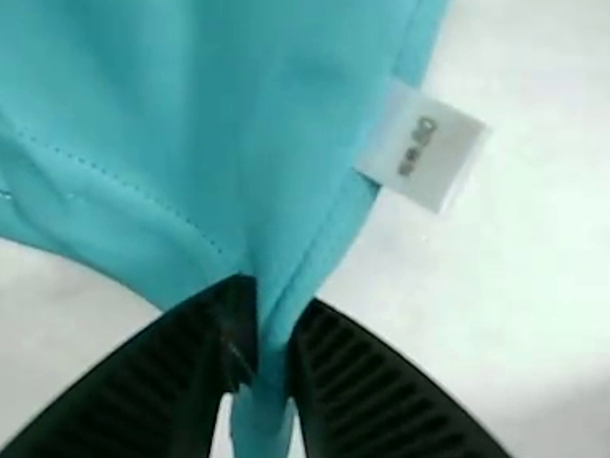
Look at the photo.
the teal shirt located at [106, 20] distance from lens: 13.5 cm
pixel [535, 28] camera range: 13.6 cm
dist the teal shirt located at [106, 20] to pixel [504, 94]: 7.8 cm
pixel [350, 108]/pixel [65, 288] closer to camera: Pixel [350, 108]
estimated depth of pixel [504, 94]: 14.2 cm
which nearer pixel [302, 147] vs pixel [451, 241]: Pixel [302, 147]
camera range to pixel [203, 105]: 13.9 cm
distance from pixel [535, 28] to pixel [451, 241]: 4.7 cm
